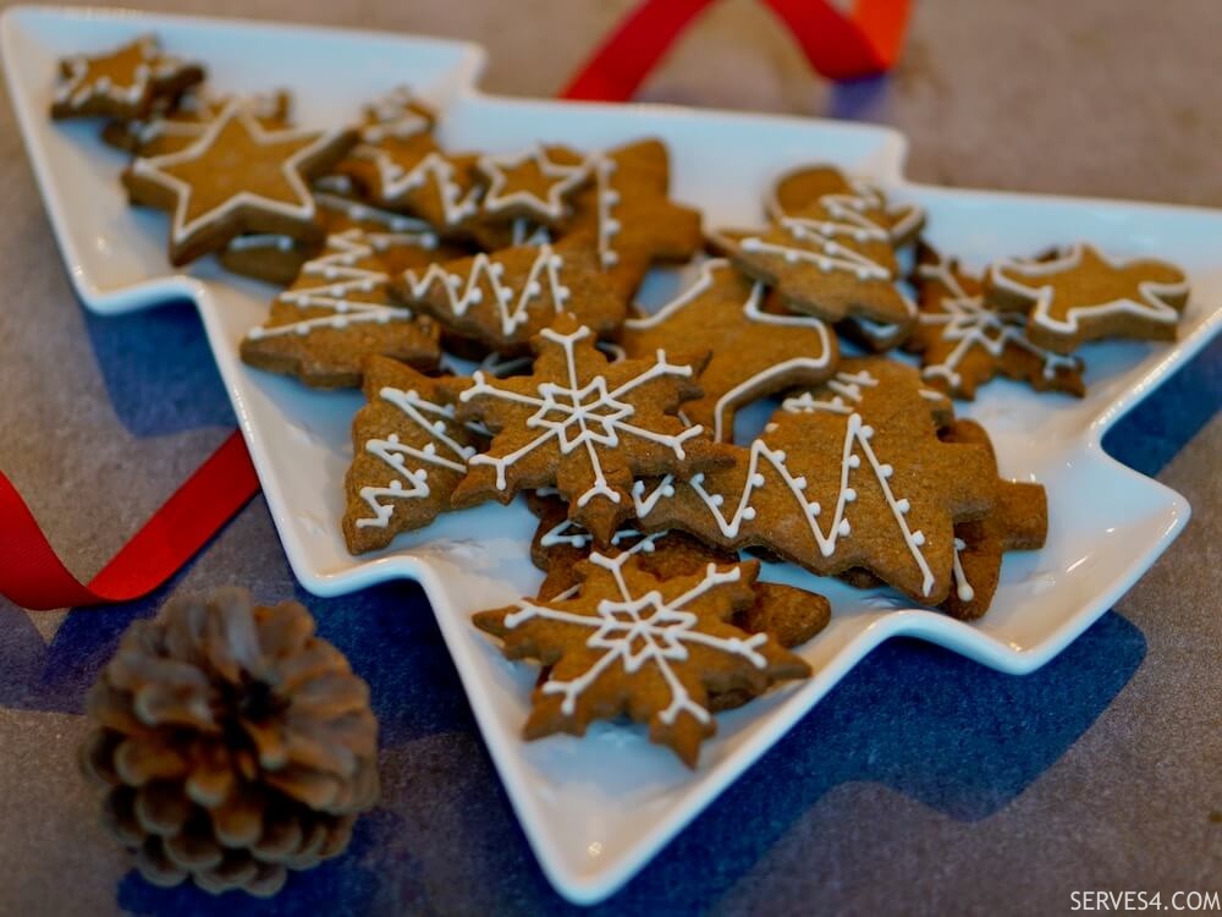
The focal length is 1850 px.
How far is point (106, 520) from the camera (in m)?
0.440
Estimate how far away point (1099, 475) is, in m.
0.429
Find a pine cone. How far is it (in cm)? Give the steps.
Pixel: (231, 745)
Edge pixels: (185, 598), (275, 891)
Apparent size = √((275 − 185)² + (891 − 598)²) = 307 px
Real size ≈ 5.9 cm
Depth = focal length × real size / apparent size = 1850 × 5.9 / 307 = 35.6 cm
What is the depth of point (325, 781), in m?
0.353
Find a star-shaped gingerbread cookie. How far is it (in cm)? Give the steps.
Pixel: (643, 651)
Edge pixels: (482, 629), (799, 658)
Apparent size = √((799 − 482)² + (658 − 629)²) = 318 px
Real size ≈ 6.6 cm
Depth = focal length × real size / apparent size = 1850 × 6.6 / 318 = 38.4 cm
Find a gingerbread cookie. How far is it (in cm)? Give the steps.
Pixel: (841, 486)
Edge pixels: (633, 498), (995, 476)
Apparent size = √((995 − 633)² + (498 − 476)²) = 363 px
Real size ≈ 8.1 cm
Depth = focal length × real size / apparent size = 1850 × 8.1 / 363 = 41.3 cm
